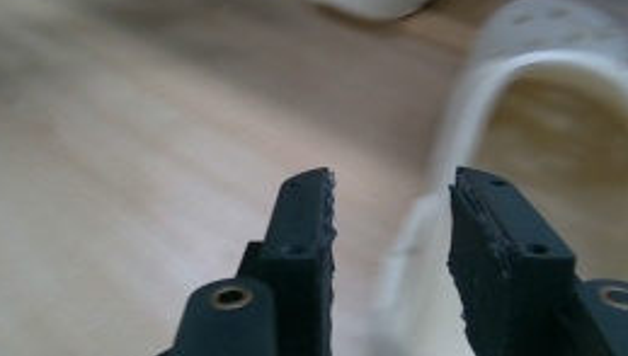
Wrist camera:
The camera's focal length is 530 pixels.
> what depth is the spot at pixel column 437, row 27 at
[A] 70 centimetres
[B] 282 centimetres
[C] 141 centimetres
[D] 35 centimetres
D
> Estimate depth: the spot at pixel column 495, row 337.
[A] 5 centimetres
[B] 8 centimetres
B
> From the camera's point of view, is the spot at pixel column 78, row 115 more than 20 centimetres away?
[A] No
[B] Yes
B
> I want the one farther from the camera, the spot at pixel column 190, row 13 or the spot at pixel column 47, row 185.
[A] the spot at pixel column 47, row 185
[B] the spot at pixel column 190, row 13
B
> What's the z-distance of the spot at pixel column 212, row 146 from the camera?
[A] 30 centimetres
[B] 15 centimetres
[C] 8 centimetres
[D] 56 centimetres
A
